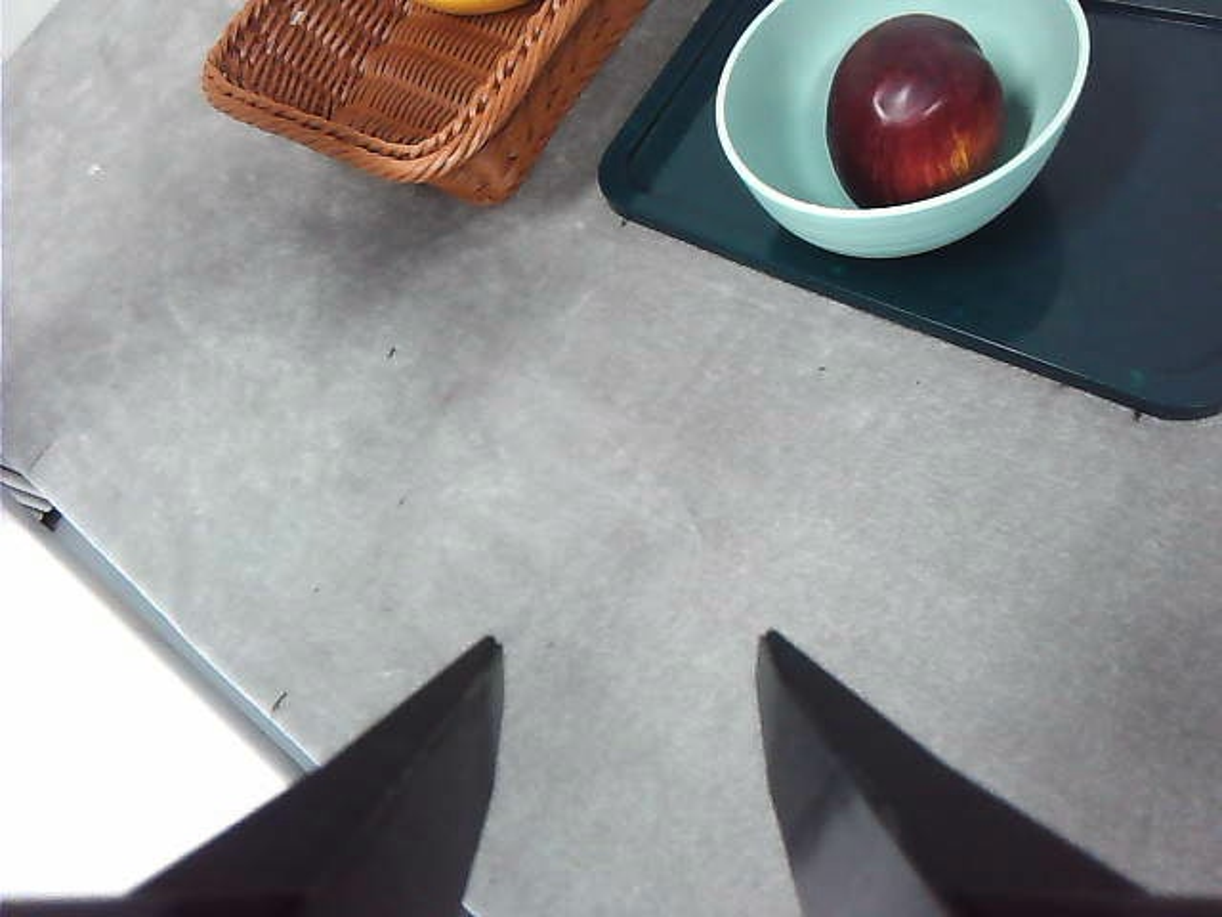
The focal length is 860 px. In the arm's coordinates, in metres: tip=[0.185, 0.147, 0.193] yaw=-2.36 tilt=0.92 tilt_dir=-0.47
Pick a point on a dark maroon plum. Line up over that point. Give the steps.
Dark maroon plum: at (915, 107)
Going straight down, the gripper lands at: (835, 800)
Gap right in the image ≈ 0.059 m
Gap up in the image ≈ 0.204 m
Image right, in the arm's axes = (cos(yaw), sin(yaw)) = (cos(-2.36), sin(-2.36)) = (-0.710, -0.704)
Image up, in the arm's axes = (-sin(yaw), cos(yaw)) = (0.704, -0.710)
Move = gap right × image right + gap up × image up = 0.059 × (-0.710, -0.704) + 0.204 × (0.704, -0.710) = (0.102, -0.186) m
New position = tip + move = (0.185, 0.147) + (0.102, -0.186) = (0.287, -0.039) m
Length of the move = √(0.102² + (-0.186)²) = 0.212 m
Lined up already (within 0.02 m)? 0.212 ≥ 0.02, so no
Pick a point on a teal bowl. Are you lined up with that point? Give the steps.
Teal bowl: at (898, 218)
Going straight down, the gripper lands at: (835, 800)
Gap right in the image ≈ 0.047 m
Gap up in the image ≈ 0.163 m
Image right, in the arm's axes = (cos(yaw), sin(yaw)) = (cos(-2.36), sin(-2.36)) = (-0.710, -0.704)
Image up, in the arm's axes = (-sin(yaw), cos(yaw)) = (0.704, -0.710)
Move = gap right × image right + gap up × image up = 0.047 × (-0.710, -0.704) + 0.163 × (0.704, -0.710) = (0.081, -0.149) m
New position = tip + move = (0.185, 0.147) + (0.081, -0.149) = (0.266, -0.002) m
Length of the move = √(0.081² + (-0.149)²) = 0.170 m
Lined up (within 0.02 m)? 0.170 ≥ 0.02, so no
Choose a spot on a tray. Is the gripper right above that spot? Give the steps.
Tray: at (1127, 287)
Going straight down, the gripper lands at: (835, 800)
Gap right in the image ≈ 0.116 m
Gap up in the image ≈ 0.160 m
Image right, in the arm's axes = (cos(yaw), sin(yaw)) = (cos(-2.36), sin(-2.36)) = (-0.710, -0.704)
Image up, in the arm's axes = (-sin(yaw), cos(yaw)) = (0.704, -0.710)
Move = gap right × image right + gap up × image up = 0.116 × (-0.710, -0.704) + 0.160 × (0.704, -0.710) = (0.030, -0.195) m
New position = tip + move = (0.185, 0.147) + (0.030, -0.195) = (0.215, -0.048) m
Length of the move = √(0.030² + (-0.195)²) = 0.197 m
Lined up (within 0.02 m)? 0.197 ≥ 0.02, so no
